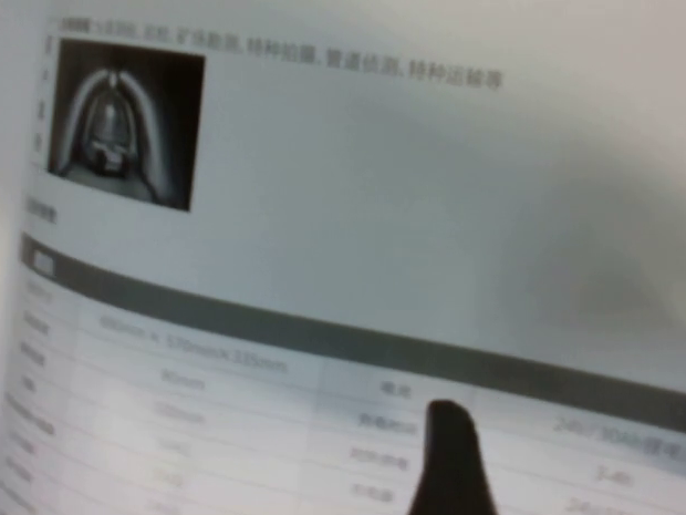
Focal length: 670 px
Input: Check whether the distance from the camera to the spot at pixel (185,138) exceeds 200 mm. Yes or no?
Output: no
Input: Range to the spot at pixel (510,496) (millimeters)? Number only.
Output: 138
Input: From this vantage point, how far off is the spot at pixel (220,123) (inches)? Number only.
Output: 5.9
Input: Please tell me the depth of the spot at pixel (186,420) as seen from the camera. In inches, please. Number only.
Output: 6.2
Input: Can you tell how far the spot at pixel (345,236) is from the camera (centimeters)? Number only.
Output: 14.3
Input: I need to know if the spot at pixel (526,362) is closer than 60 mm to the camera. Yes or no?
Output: no
